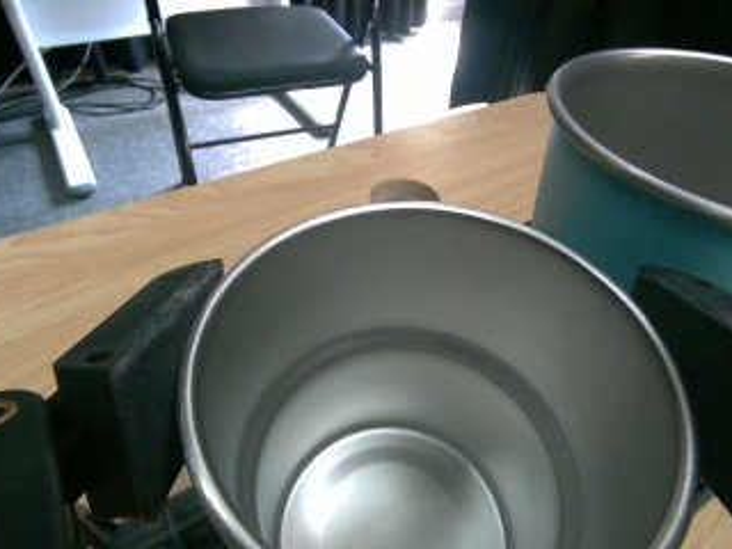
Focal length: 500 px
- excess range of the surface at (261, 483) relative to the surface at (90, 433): 2.7 centimetres
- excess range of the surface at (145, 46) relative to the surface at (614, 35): 47.3 centimetres
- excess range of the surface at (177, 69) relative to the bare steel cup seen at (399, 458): 80.1 centimetres
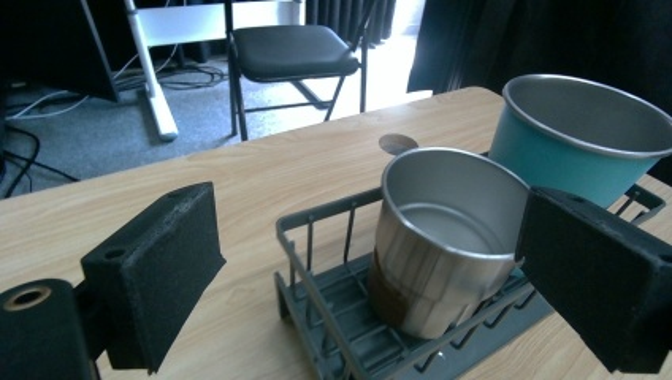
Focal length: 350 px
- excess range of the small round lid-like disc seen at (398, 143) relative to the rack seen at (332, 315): 28.8 centimetres
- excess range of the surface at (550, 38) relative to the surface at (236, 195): 95.3 centimetres
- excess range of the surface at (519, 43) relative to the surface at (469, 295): 122.4 centimetres
